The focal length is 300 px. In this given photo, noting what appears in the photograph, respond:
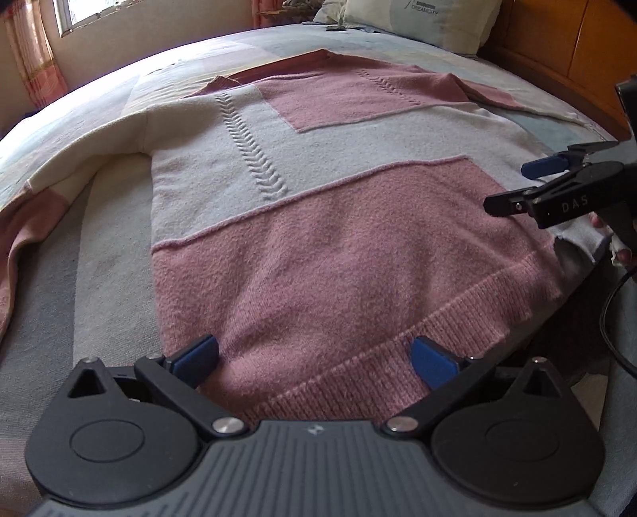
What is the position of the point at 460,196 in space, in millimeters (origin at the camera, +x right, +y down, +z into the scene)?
(119, -59, 217)

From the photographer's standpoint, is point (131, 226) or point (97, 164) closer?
point (131, 226)

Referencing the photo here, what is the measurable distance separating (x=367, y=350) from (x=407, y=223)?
0.316 ft

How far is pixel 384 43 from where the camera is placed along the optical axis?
0.67m

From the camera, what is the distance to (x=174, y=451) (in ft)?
0.15

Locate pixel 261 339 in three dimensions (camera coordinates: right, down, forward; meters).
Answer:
(-0.028, 0.036, 0.149)

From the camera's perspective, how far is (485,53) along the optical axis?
681 mm

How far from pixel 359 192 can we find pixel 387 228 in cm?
4.2

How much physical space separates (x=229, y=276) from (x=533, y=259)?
0.698 feet

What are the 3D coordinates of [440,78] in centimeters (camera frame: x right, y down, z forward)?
(18.4, -28.1, 34.6)

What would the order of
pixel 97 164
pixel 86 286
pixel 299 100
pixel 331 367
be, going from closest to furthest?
pixel 331 367 < pixel 86 286 < pixel 97 164 < pixel 299 100

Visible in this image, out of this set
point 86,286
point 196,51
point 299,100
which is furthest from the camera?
point 196,51

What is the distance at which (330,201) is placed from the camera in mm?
212

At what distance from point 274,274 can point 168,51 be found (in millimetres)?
1294

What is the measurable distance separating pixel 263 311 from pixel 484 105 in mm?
467

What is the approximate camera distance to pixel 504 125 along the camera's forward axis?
29.8 centimetres

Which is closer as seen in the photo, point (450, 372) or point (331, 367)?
point (450, 372)

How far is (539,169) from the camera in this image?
9.11 inches

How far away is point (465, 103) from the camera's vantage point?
1.078 ft

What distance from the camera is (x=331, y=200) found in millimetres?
213

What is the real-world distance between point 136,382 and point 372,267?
0.14 meters

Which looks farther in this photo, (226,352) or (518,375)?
(226,352)

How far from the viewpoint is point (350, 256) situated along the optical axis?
18.1 cm
